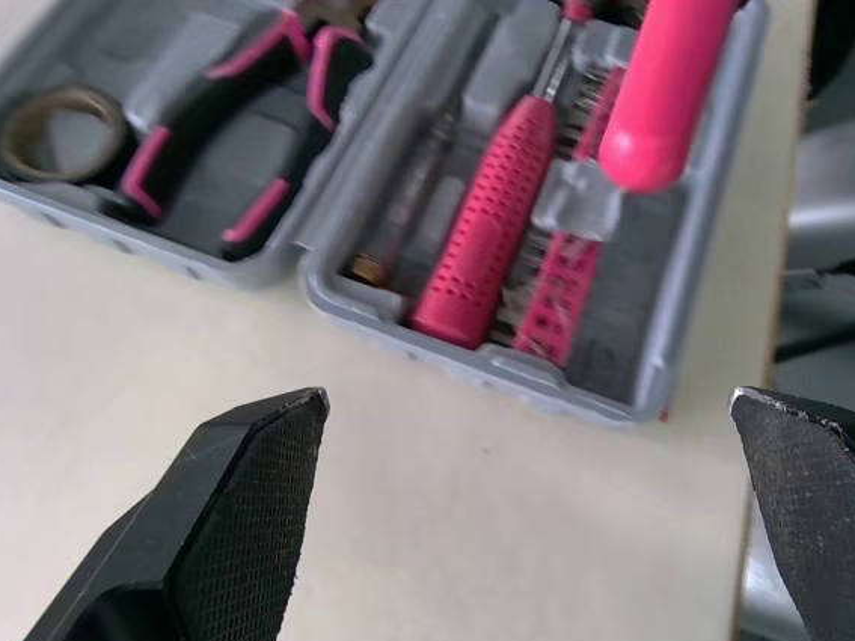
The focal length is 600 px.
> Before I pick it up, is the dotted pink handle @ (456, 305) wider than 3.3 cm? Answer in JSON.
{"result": false}
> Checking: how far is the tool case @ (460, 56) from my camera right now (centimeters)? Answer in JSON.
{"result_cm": 22.6}
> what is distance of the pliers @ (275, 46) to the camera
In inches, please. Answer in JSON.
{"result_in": 8.5}
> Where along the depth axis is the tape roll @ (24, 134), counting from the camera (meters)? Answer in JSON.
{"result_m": 0.203}
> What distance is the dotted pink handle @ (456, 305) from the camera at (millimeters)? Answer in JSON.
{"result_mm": 186}
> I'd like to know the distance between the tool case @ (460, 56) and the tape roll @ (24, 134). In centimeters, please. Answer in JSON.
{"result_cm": 15.7}
